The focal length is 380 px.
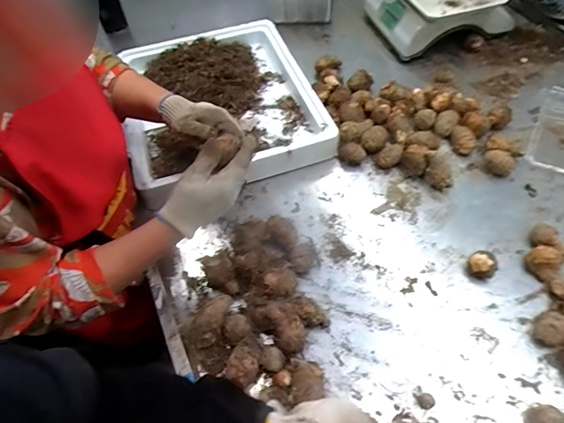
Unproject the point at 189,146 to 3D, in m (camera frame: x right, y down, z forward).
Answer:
(-0.174, -0.123, 0.721)

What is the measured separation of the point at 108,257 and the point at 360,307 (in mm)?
370

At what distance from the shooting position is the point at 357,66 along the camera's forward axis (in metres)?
0.939

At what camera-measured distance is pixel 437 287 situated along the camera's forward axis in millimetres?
605

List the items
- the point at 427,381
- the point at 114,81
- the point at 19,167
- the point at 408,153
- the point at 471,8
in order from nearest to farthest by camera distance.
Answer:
1. the point at 19,167
2. the point at 427,381
3. the point at 114,81
4. the point at 408,153
5. the point at 471,8

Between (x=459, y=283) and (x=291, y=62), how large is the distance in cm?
55.8

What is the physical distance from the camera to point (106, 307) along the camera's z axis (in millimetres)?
502

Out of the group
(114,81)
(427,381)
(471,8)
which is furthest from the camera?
(471,8)

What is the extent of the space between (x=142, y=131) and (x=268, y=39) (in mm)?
407

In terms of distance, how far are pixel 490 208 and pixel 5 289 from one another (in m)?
0.723

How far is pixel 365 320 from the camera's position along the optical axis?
58.1 cm

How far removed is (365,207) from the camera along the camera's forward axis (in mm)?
691

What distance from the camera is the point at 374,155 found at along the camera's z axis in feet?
2.430

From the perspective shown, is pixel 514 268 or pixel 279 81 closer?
pixel 514 268

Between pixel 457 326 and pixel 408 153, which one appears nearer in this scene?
pixel 457 326

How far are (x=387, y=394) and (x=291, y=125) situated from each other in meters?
0.524

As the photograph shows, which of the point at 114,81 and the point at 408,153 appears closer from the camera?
the point at 114,81

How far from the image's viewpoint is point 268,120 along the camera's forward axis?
0.808m

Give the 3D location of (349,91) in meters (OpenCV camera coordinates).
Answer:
(0.149, -0.265, 0.843)

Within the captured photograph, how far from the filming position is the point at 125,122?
27.70 inches

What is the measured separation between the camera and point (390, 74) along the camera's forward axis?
913mm

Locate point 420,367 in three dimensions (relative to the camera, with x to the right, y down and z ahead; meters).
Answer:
(0.195, 0.220, 0.540)

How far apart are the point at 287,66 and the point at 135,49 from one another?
0.354 meters
